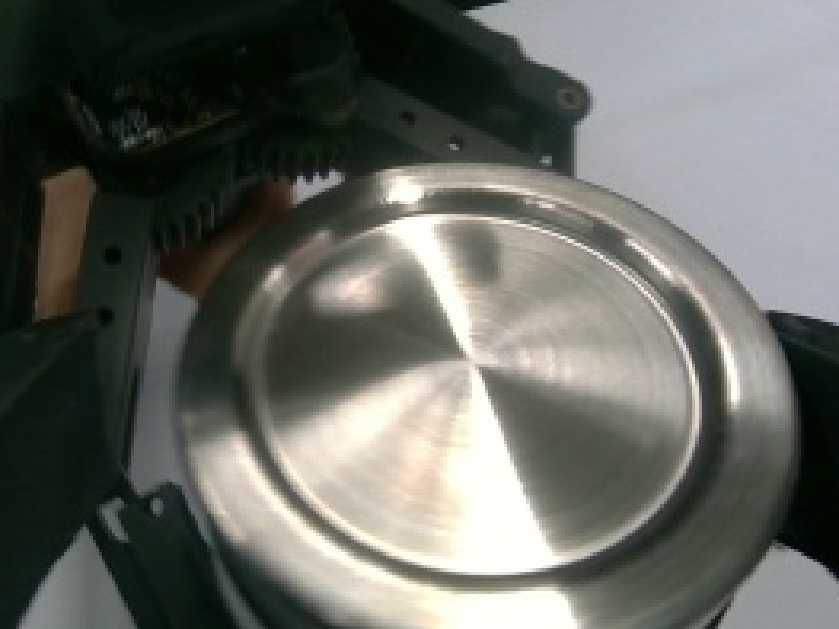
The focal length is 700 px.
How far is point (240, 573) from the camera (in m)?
0.074
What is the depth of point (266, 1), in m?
0.089
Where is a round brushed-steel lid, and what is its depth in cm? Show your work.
Position in the image: (486, 400)
Endpoints: (183, 423), (792, 423)
Span in pixels = 792 - 183 = 609 px
Real span: about 6.2 cm
Depth = focal length * real span / span in pixels = 700 * 6.2 / 609 = 7.1 cm
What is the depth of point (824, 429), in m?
0.074
